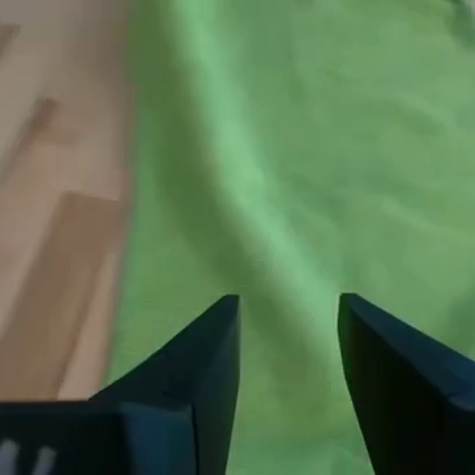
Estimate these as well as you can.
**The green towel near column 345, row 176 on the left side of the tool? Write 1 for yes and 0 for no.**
0

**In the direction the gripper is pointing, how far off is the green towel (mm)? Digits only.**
174

